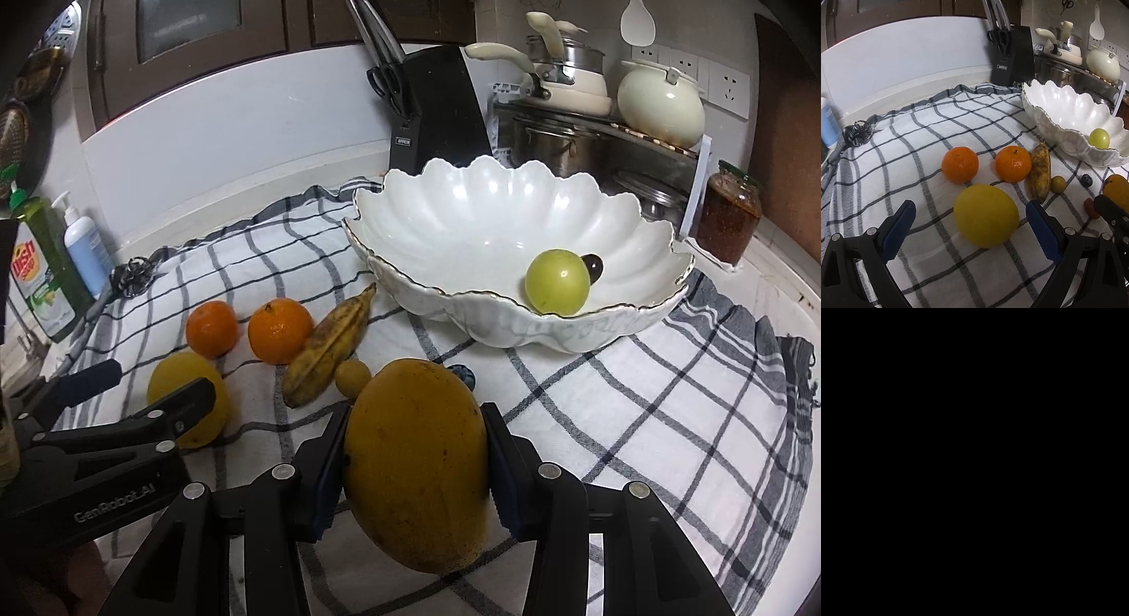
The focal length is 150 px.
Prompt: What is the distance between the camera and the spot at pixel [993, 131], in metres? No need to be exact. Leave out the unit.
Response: 0.26

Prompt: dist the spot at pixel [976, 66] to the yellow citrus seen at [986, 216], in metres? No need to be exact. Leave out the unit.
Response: 0.49

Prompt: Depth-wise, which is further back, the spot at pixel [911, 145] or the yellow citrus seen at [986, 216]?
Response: spot at pixel [911, 145]

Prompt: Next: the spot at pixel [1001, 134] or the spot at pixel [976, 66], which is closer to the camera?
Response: spot at pixel [1001, 134]

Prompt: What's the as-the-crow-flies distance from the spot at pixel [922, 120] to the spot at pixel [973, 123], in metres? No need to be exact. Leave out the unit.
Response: 0.11

